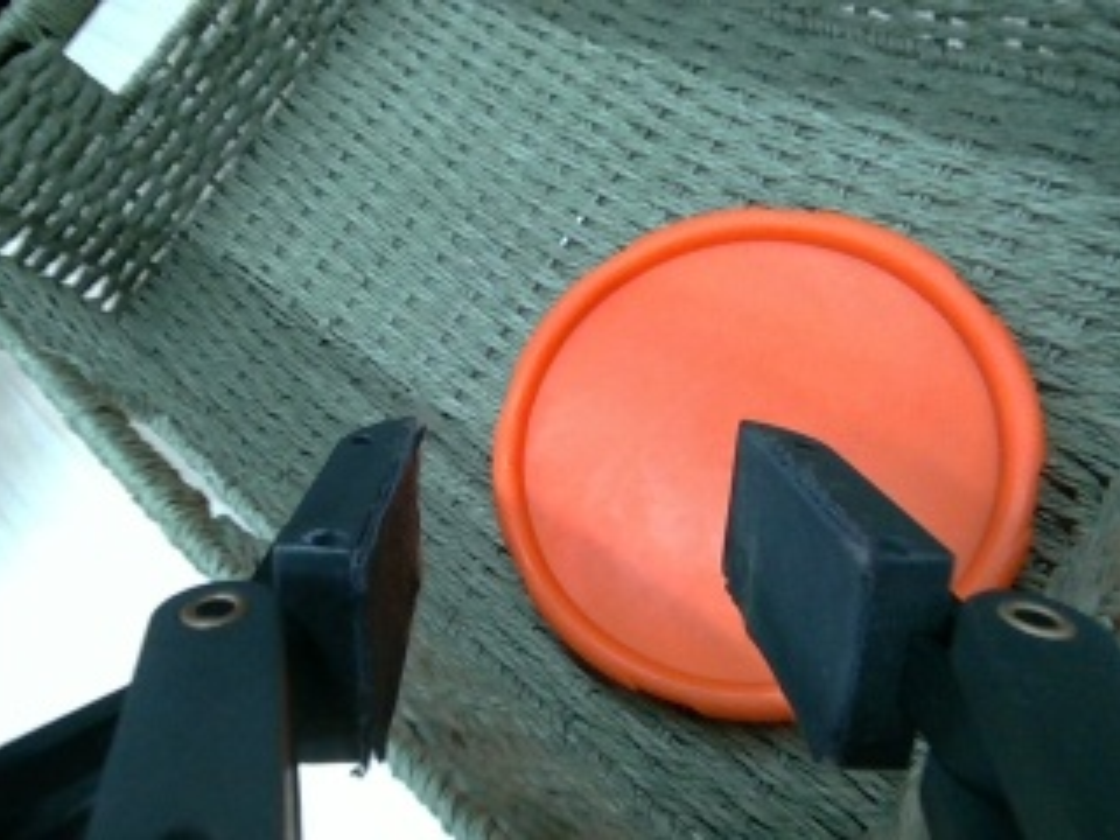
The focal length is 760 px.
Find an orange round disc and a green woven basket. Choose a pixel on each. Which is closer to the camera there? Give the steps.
Orange round disc: at (687, 393), depth ≈ 23.0 cm
Green woven basket: at (285, 264), depth ≈ 34.3 cm
Comparison: 23.0 < 34.3
Closer: orange round disc
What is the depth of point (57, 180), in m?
0.320
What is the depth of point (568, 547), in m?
0.230
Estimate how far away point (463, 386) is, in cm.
28.5
